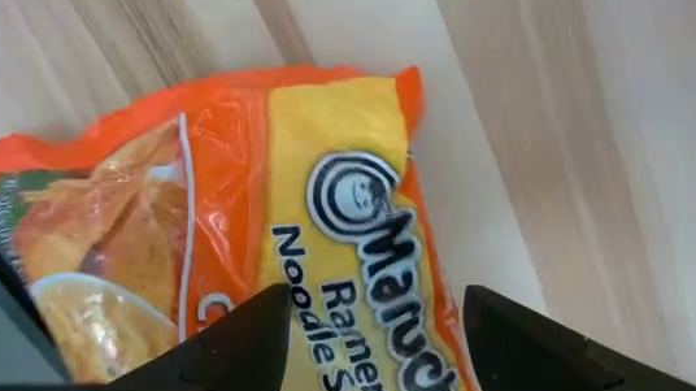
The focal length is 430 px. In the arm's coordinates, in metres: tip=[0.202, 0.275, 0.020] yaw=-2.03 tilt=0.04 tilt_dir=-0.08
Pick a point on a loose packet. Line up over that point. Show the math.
Loose packet: at (307, 255)
Spot straight below the gripper: (376, 303)
Gap right in the picture ≈ -0.016 m
Gap up in the picture ≈ 0.015 m
Picture right, in the arm's axes = (cos(yaw), sin(yaw)) = (cos(-2.03), sin(-2.03)) = (-0.443, -0.896)
Picture up, in the arm's axes = (-sin(yaw), cos(yaw)) = (0.896, -0.443)
Move = gap right × picture right + gap up × picture up = -0.016 × (-0.443, -0.896) + 0.015 × (0.896, -0.443) = (0.021, 0.008) m
Goal = tip + move = (0.202, 0.275) + (0.021, 0.008) = (0.223, 0.283) m
Distance to move = √(0.021² + 0.008²) = 0.022 m
Lined up before moving (within 0.02 m)? 0.022 ≥ 0.02, so no
